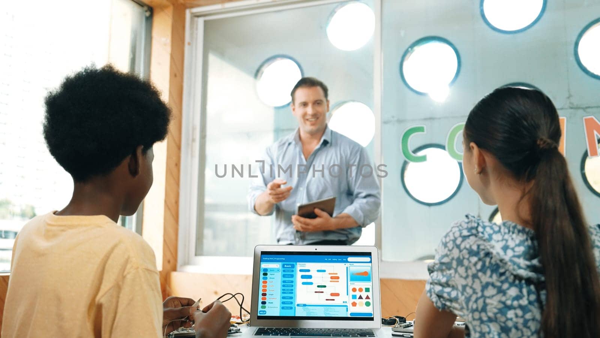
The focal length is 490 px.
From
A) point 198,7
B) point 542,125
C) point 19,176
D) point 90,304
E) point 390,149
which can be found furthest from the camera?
point 198,7

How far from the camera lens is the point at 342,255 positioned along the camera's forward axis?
1.92m

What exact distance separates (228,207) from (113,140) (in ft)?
8.57

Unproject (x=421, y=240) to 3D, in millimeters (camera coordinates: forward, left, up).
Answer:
(2990, -743, -434)

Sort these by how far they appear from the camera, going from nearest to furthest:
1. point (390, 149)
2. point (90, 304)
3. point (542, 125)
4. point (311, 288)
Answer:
1. point (90, 304)
2. point (542, 125)
3. point (311, 288)
4. point (390, 149)

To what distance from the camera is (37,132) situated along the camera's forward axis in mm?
2682

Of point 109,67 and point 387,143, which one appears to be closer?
point 109,67

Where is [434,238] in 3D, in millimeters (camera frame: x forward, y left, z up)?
(2963, -815, -421)

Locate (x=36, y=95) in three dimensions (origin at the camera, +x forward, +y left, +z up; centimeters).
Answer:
(268, 144, 40)

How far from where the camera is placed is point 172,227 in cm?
351

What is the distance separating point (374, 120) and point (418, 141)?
32 centimetres

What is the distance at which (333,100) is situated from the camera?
3.27m

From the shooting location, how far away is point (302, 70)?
133 inches

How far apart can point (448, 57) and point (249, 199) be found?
60.6 inches

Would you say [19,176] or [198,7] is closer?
[19,176]

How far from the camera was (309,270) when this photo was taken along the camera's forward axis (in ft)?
6.25

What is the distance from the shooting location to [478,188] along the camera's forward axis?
117 cm

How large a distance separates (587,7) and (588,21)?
82 mm

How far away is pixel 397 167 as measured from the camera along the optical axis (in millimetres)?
3084

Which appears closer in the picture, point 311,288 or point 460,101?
point 311,288

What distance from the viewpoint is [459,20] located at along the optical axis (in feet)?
10.1

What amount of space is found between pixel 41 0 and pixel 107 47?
538 millimetres

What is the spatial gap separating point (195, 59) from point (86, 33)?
33.1 inches
